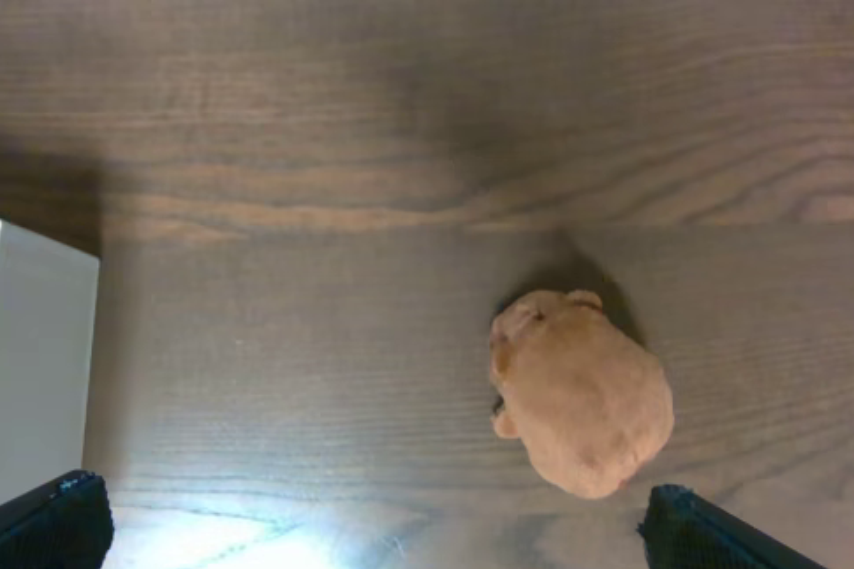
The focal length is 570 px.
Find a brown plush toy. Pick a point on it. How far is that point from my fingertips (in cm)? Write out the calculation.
Where the fingertips would meet: at (370, 524), depth ≈ 9.5 cm
Brown plush toy: at (578, 379), depth ≈ 28.5 cm
Ahead = object depth − fingertip depth = 28.5 − 9.5 = 19.0 cm
Right of the fingertips ≈ 10.3 cm
Down from the fingertips ≈ -0.2 cm
Total distance = √(ahead² + right² + down²) = √(19.0² + 10.3² + (-0.2)²) = 21.6 cm
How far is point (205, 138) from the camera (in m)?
0.38
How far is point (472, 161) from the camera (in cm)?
37.6
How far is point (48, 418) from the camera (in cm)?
31.2
